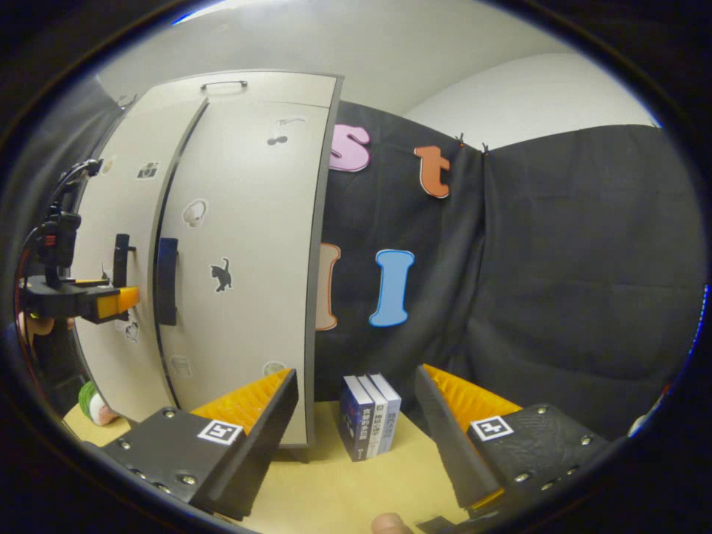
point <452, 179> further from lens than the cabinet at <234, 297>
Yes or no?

Yes

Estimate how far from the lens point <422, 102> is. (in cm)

158.6 cm

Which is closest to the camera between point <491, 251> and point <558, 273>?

Point <558, 273>

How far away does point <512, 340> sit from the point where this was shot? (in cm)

73.4 cm

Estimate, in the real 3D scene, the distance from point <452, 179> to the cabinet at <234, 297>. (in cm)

92.7 cm

